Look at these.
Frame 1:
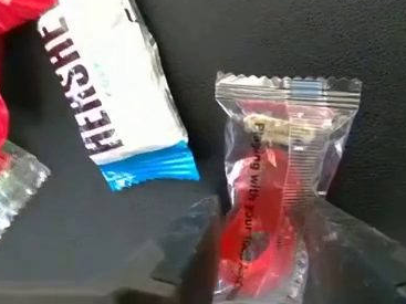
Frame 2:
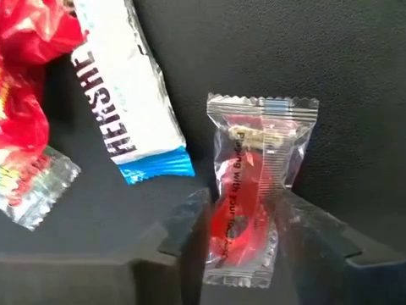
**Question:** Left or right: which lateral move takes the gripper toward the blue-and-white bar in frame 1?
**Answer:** Left

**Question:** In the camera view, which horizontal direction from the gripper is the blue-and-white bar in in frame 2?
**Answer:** Left

